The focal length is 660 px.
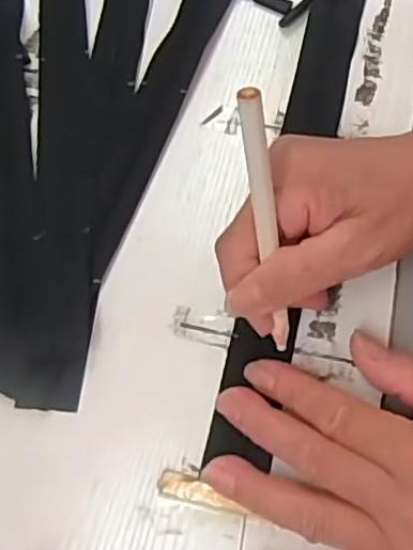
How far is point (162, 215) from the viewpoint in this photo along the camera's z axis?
0.35 metres

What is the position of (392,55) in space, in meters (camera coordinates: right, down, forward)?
(0.106, -0.125, 0.357)

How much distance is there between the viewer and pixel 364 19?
367 millimetres

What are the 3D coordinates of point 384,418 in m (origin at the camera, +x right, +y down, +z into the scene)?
(0.076, 0.059, 0.288)

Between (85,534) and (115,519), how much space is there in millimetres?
14

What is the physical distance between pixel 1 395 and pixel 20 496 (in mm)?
46

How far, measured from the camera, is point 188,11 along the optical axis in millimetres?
378

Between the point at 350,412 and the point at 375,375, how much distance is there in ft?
0.08

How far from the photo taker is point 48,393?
0.34m

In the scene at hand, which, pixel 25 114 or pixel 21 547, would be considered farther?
pixel 25 114

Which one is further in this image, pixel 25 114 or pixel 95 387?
pixel 25 114

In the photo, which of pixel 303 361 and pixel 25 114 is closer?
pixel 303 361

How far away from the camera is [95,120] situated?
373 millimetres

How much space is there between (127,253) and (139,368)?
0.06 m

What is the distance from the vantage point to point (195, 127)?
0.36 metres

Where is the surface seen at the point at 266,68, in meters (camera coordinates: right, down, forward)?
(0.035, -0.120, 0.370)

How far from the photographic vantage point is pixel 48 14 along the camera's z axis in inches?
15.70

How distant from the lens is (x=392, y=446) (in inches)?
10.96

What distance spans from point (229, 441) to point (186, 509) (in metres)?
0.03

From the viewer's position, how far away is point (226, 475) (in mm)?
306
